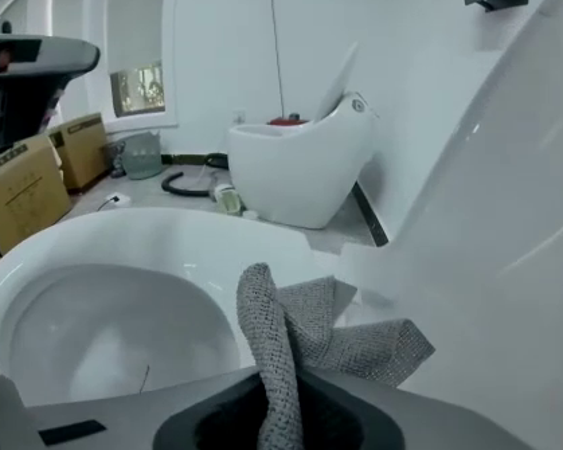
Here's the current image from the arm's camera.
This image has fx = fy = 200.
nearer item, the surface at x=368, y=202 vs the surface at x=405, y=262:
the surface at x=405, y=262
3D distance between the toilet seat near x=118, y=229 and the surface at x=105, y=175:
209 centimeters
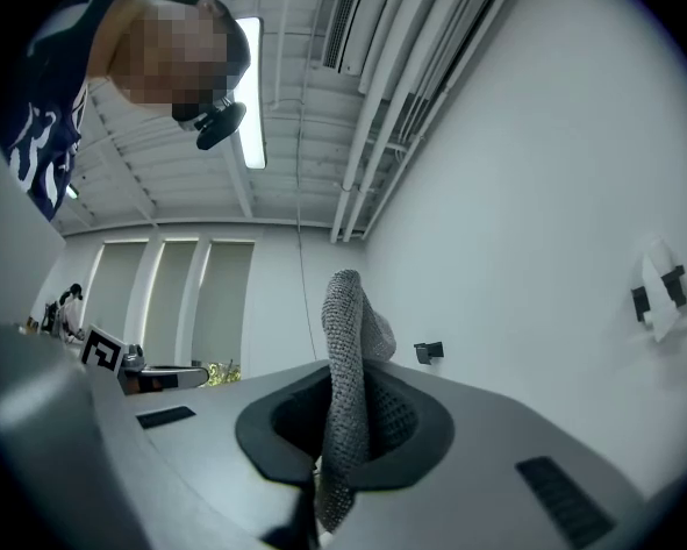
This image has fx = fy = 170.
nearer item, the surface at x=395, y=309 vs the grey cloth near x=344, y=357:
the grey cloth near x=344, y=357
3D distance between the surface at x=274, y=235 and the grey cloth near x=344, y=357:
286 centimeters
